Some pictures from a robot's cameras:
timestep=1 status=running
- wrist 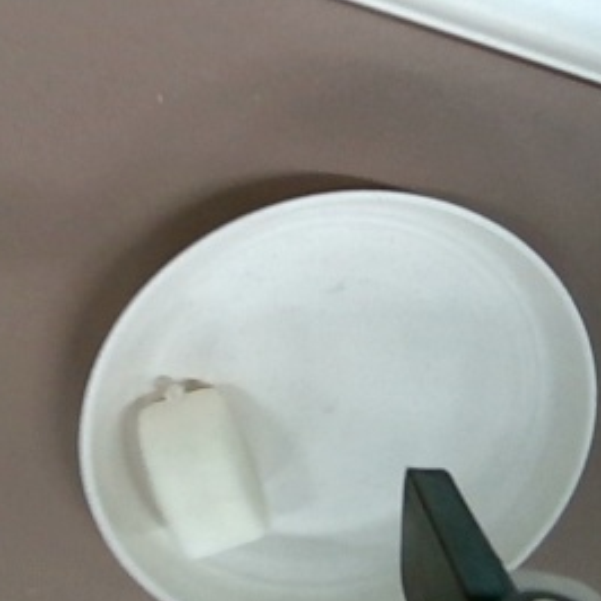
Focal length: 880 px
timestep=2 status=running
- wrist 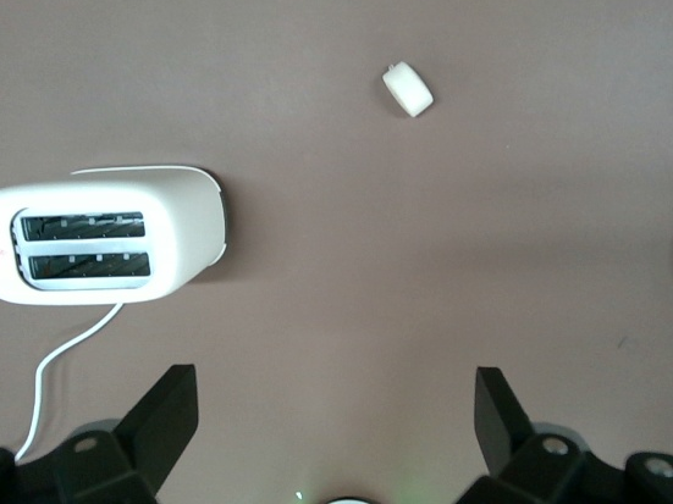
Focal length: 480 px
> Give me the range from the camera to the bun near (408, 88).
0.554 metres
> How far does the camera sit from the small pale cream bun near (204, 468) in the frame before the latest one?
0.314 metres
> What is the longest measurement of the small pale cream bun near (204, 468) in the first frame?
0.062 metres
